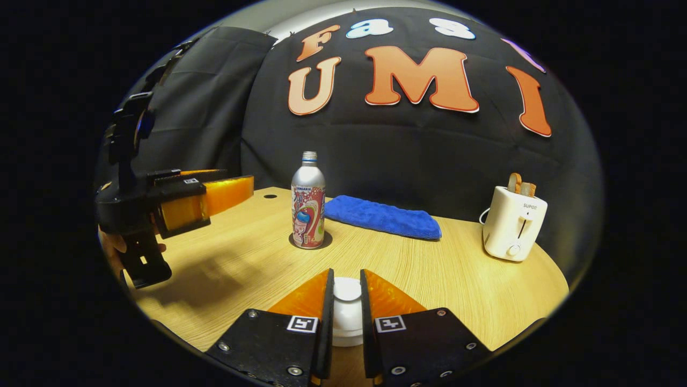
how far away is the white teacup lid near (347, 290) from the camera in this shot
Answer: About 11 centimeters.
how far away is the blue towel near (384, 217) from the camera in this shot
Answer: About 44 centimeters.
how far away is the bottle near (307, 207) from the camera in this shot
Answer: About 28 centimeters.
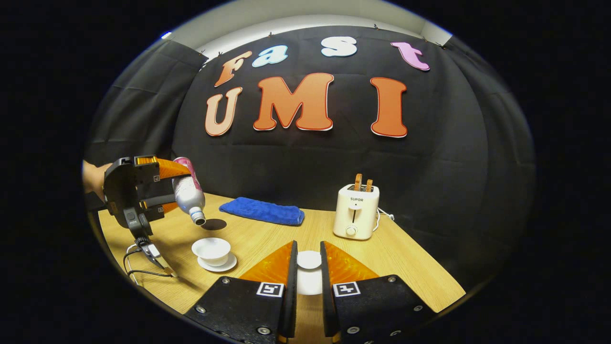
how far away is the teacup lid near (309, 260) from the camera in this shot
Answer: About 11 centimeters.
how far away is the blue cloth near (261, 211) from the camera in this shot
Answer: About 56 centimeters.
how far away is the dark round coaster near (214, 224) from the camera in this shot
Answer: About 42 centimeters.
